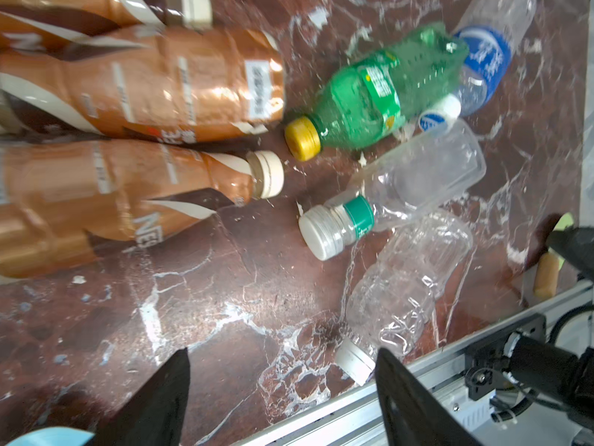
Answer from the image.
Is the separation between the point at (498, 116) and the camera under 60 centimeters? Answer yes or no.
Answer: Yes
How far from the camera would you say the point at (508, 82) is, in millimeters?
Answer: Around 364 millimeters
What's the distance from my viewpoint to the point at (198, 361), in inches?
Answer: Around 7.5 inches
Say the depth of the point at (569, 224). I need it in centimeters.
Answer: Around 46.3 centimeters
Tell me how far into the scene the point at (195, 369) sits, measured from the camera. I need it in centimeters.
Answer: Around 18.9 centimeters
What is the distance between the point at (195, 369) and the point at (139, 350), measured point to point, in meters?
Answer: Around 0.044 meters
